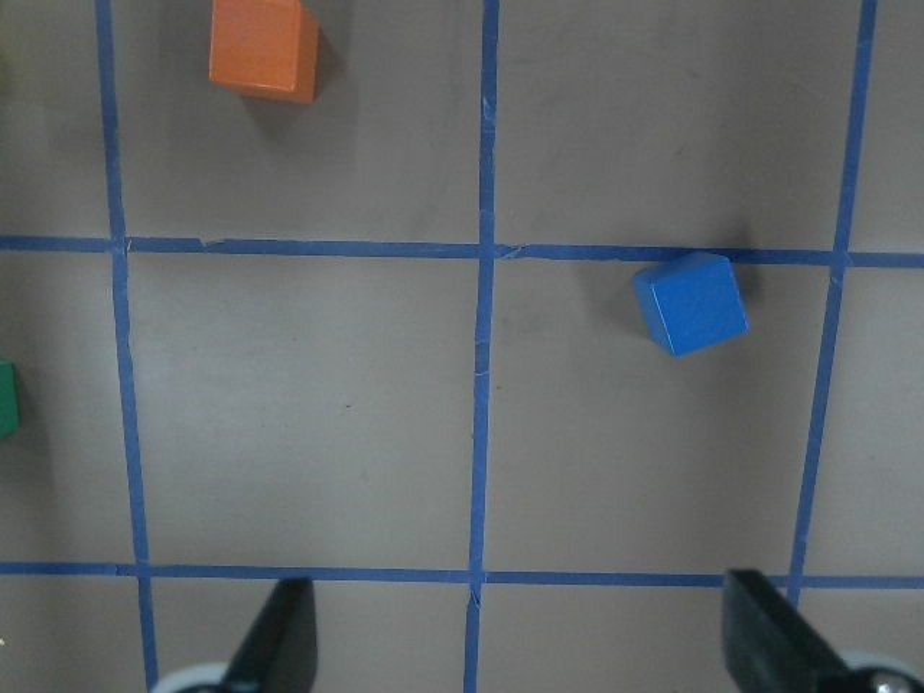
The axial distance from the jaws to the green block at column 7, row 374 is 11.8 inches.
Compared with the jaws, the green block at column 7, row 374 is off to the left.
